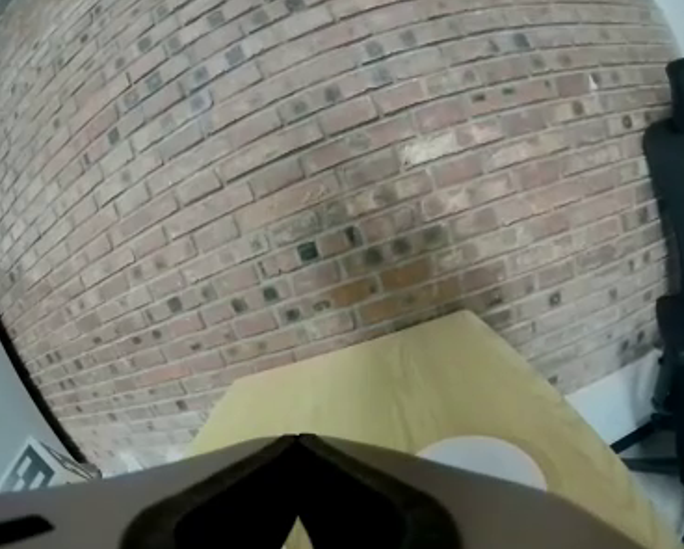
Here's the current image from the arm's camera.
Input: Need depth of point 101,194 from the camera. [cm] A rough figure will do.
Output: about 57 centimeters
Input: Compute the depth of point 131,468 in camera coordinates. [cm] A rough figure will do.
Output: about 81 centimeters
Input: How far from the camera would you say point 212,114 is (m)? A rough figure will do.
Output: about 0.54 meters
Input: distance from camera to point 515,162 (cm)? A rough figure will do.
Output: about 56 centimeters
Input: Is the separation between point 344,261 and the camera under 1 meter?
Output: yes
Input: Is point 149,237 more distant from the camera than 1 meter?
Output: no
